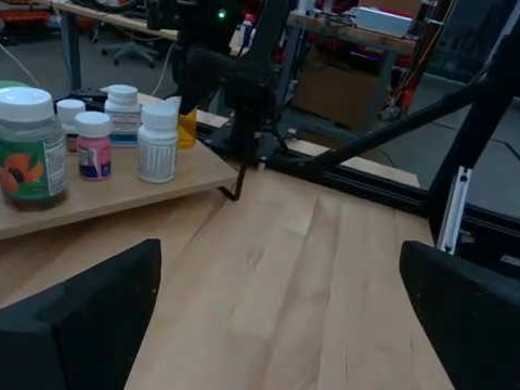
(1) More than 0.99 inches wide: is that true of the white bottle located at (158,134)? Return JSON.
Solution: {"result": true}
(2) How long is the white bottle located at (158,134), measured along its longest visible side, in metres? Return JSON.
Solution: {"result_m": 0.10}
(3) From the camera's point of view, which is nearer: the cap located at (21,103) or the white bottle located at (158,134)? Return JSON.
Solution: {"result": "cap"}
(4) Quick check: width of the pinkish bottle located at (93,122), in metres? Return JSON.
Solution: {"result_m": 0.04}
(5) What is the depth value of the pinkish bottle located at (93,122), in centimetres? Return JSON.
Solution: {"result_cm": 40}
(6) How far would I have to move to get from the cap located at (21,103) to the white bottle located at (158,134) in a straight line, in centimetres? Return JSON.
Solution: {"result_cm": 15}
